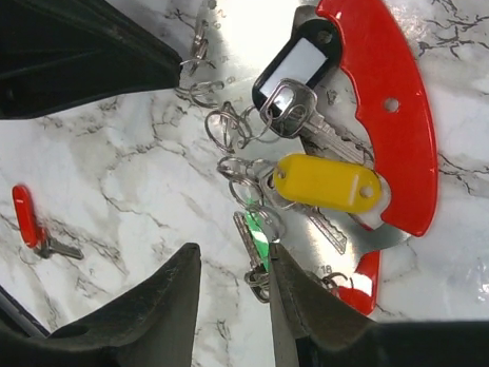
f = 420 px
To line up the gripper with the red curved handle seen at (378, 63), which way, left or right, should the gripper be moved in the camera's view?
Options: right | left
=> right
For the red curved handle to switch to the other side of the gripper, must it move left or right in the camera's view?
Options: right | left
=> left
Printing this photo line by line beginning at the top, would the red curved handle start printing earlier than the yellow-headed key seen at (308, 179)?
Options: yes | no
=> yes
